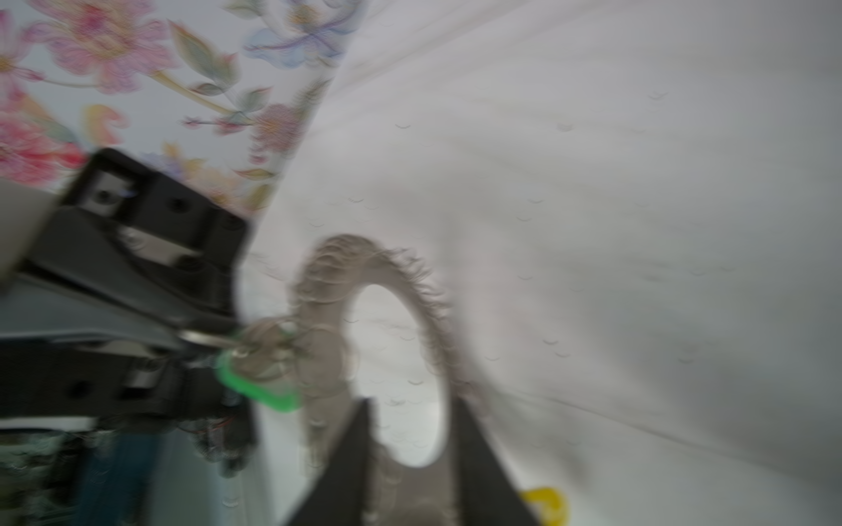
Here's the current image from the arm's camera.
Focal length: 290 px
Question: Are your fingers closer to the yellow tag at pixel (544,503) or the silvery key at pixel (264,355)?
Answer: The silvery key.

